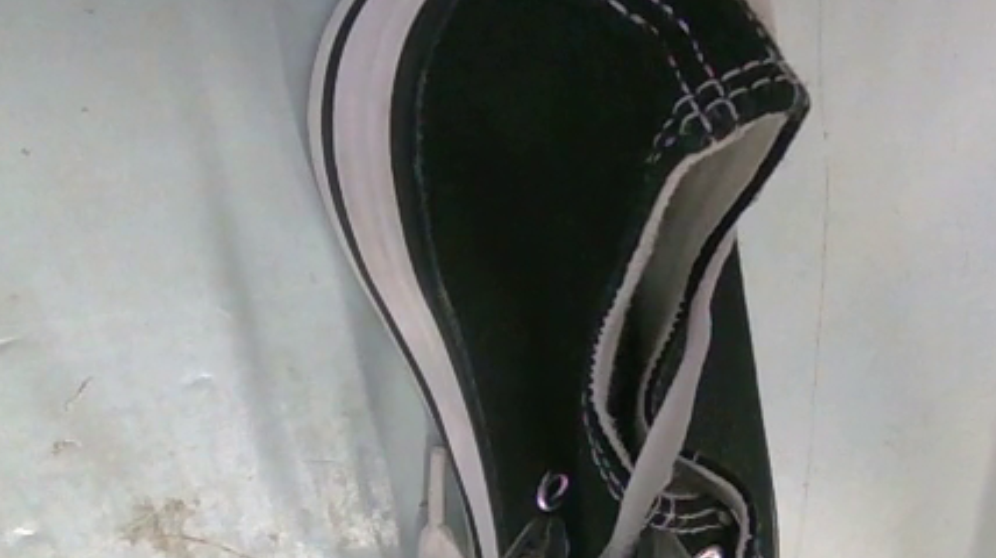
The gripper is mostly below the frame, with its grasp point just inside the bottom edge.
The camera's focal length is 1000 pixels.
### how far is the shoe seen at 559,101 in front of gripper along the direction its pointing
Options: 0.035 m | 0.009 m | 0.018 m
0.035 m

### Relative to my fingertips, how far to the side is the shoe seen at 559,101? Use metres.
Left 0.004 m.

